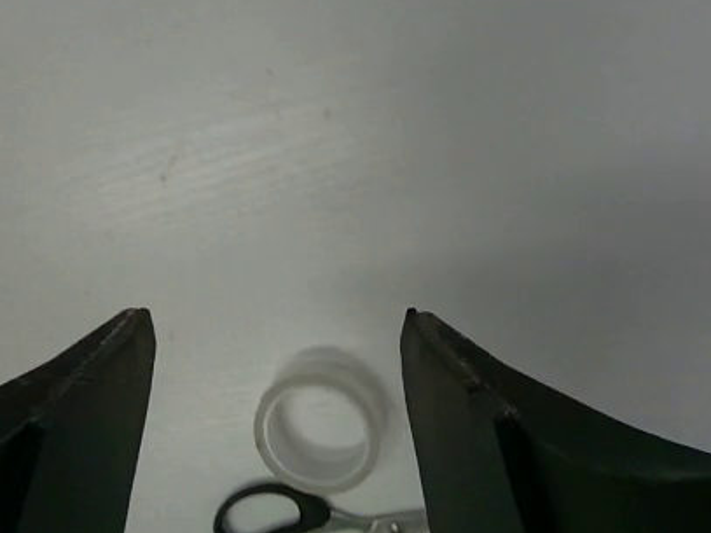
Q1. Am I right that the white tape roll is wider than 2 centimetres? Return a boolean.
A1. True

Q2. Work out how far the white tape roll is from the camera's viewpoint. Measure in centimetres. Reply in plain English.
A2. The depth is 29.0 centimetres.

